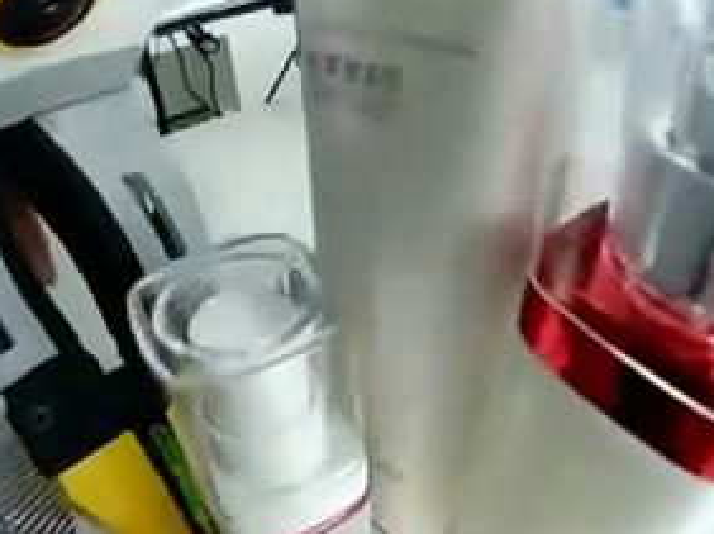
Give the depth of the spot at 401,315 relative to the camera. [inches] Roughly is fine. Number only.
3
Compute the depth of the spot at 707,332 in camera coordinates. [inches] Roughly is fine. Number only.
2
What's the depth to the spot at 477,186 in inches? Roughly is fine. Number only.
3
